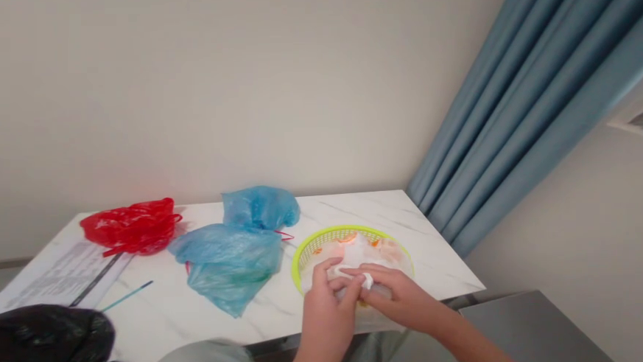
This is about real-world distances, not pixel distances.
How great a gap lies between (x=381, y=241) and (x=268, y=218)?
1.281 ft

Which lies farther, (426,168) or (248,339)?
(426,168)

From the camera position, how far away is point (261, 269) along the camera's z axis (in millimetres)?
614

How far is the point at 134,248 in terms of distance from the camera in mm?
687

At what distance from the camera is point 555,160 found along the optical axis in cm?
47.1

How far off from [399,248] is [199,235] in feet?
1.687

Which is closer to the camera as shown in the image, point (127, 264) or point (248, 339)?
point (248, 339)

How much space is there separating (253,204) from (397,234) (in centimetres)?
51.8

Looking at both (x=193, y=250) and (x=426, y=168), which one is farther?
(x=426, y=168)

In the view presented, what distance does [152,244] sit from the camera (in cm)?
71.9

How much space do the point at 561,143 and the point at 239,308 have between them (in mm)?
891

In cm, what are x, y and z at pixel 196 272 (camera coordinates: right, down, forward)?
(-28.7, 28.3, 56.8)

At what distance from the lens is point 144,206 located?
827 mm

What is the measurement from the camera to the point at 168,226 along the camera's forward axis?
0.729 metres

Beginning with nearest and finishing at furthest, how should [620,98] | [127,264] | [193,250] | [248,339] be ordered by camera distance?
[620,98] < [248,339] < [193,250] < [127,264]

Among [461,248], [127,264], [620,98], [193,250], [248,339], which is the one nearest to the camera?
[620,98]

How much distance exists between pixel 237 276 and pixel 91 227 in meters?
0.442

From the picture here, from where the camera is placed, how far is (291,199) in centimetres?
88.9

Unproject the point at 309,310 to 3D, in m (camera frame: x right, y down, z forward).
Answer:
(-0.015, 0.218, 0.285)

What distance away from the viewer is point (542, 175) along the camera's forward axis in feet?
1.654

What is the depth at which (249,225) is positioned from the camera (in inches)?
29.75

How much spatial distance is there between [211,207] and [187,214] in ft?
0.260

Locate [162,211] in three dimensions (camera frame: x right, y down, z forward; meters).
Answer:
(-0.506, 0.131, 0.818)
